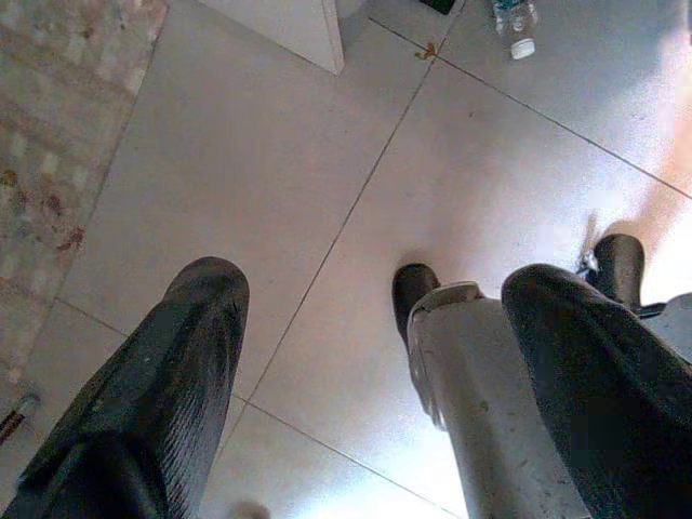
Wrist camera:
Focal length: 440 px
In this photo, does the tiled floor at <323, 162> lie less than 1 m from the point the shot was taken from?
yes
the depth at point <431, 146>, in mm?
610 mm
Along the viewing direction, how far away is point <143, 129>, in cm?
64.5 cm
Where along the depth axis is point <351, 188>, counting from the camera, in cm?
62.6 cm
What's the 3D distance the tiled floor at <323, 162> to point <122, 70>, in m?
0.325 m
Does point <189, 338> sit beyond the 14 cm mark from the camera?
no
